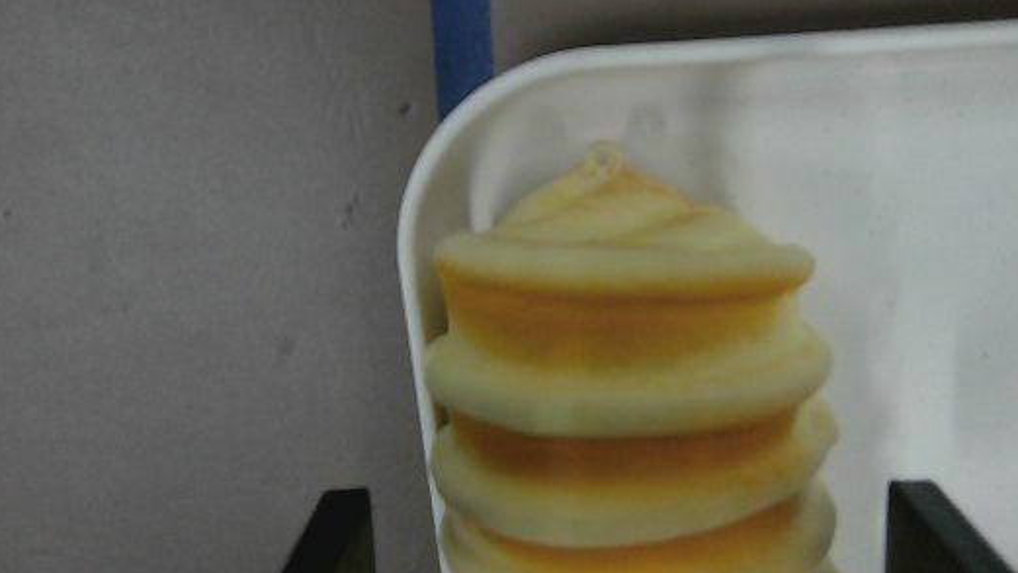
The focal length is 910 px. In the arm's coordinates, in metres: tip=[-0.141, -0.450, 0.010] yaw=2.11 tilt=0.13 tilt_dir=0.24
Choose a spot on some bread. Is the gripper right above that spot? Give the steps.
Bread: pixel (624, 378)
Where the gripper would land: (623, 511)
Gap right in the picture: about 0.000 m
Gap up in the picture: about 0.039 m
Picture right, in the arm's axes = (cos(yaw), sin(yaw)) = (cos(2.11), sin(2.11)) = (-0.513, 0.858)
Picture up, in the arm's axes = (-sin(yaw), cos(yaw)) = (-0.858, -0.513)
Move = gap right * picture right + gap up * picture up = 0.000 * (-0.513, 0.858) + 0.039 * (-0.858, -0.513) = (-0.033, -0.020) m
Goal = tip + move = (-0.141, -0.450) + (-0.033, -0.020) = (-0.174, -0.470) m
Distance to move = sqrt((-0.033)^2 + (-0.020)^2) = 0.039 m
Lined up (within 0.02 m)? 0.039 >= 0.02, so no
